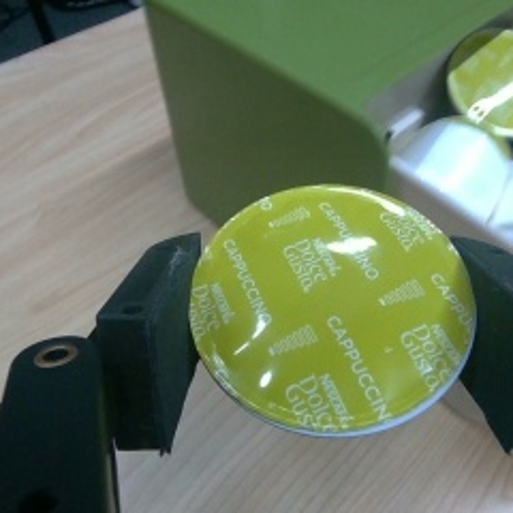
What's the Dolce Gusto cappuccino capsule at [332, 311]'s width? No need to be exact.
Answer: 2 in wide.
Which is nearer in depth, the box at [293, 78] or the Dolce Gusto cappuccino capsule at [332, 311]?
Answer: Pretty sure it's the Dolce Gusto cappuccino capsule.
